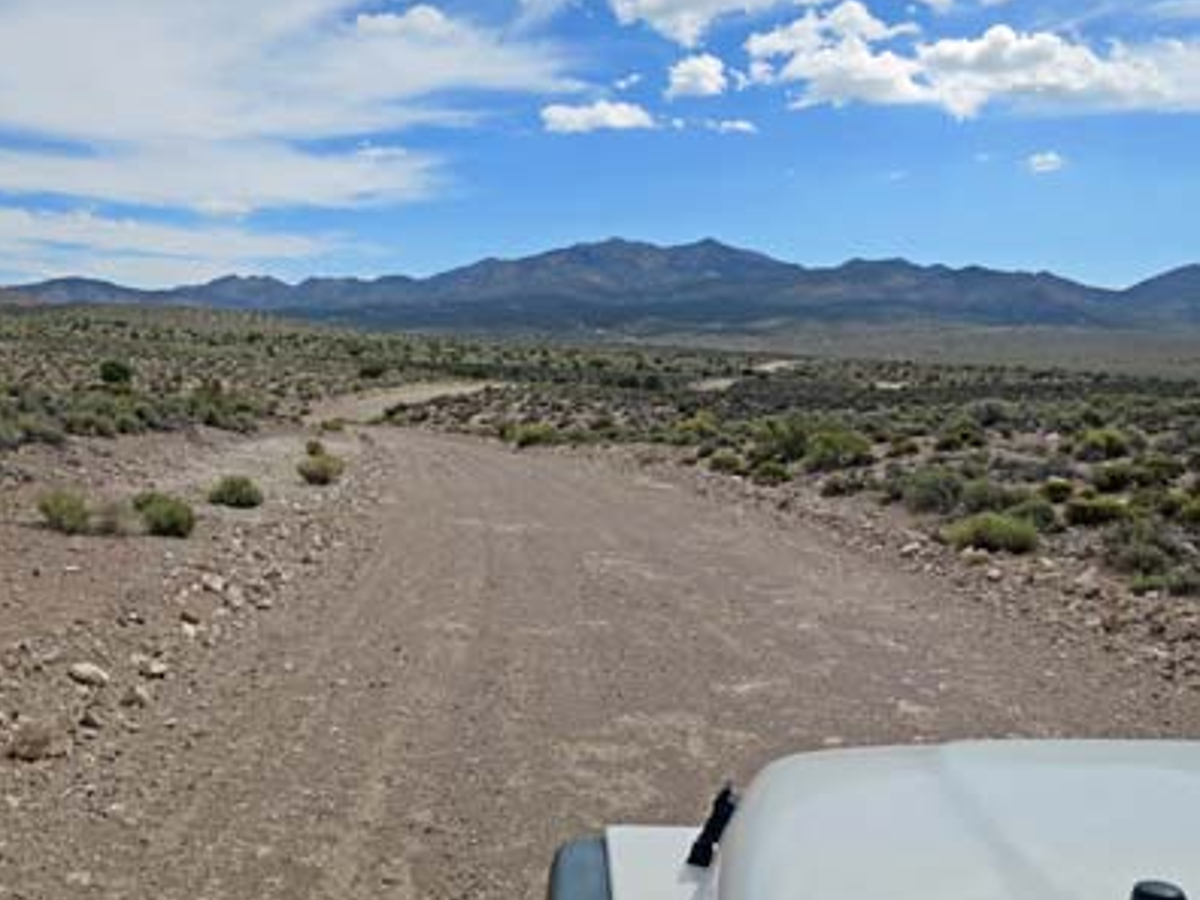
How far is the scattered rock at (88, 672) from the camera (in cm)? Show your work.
Edges: (66, 671), (110, 676)
True size ≈ 29.1 cm
Size in pixels = √((110 - 66)² + (676 - 671)²) = 44 px
Focal length ≈ 1180 px
Depth = focal length × true size / size in pixels = 1180 × 29.1 / 44 = 780.4 cm
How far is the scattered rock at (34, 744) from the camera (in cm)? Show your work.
Edges: (9, 742), (55, 742)
True size ≈ 25.8 cm
Size in pixels = 55 - 9 = 46 px
Depth = focal length × true size / size in pixels = 1180 × 25.8 / 46 = 661.8 cm
